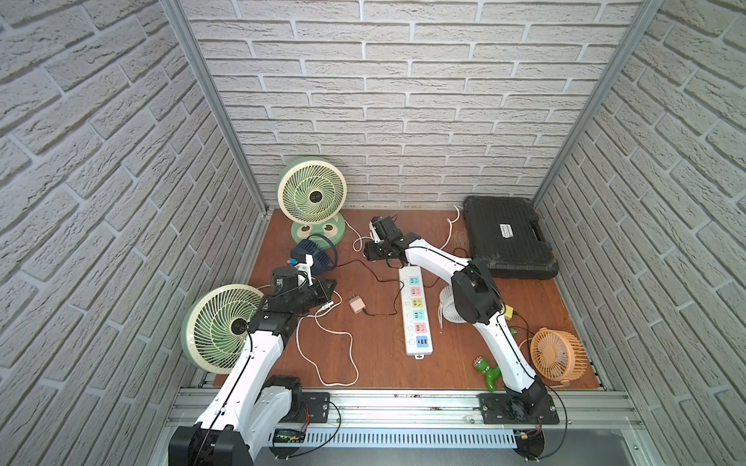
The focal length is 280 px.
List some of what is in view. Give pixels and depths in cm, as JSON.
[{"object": "pink usb charger", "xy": [356, 303], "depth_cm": 92.6}, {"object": "thin black fan cable", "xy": [349, 263], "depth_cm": 102.0}, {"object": "green toy drill", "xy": [478, 361], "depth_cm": 80.5}, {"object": "white power strip cable", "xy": [453, 221], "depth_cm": 118.9}, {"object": "large green cream fan", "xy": [215, 326], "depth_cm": 72.2}]
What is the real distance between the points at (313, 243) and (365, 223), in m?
0.296
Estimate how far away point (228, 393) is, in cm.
44.7
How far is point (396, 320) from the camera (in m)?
0.913
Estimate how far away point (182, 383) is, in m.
0.787
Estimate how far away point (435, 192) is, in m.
1.201
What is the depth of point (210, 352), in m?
0.723
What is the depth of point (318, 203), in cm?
95.9
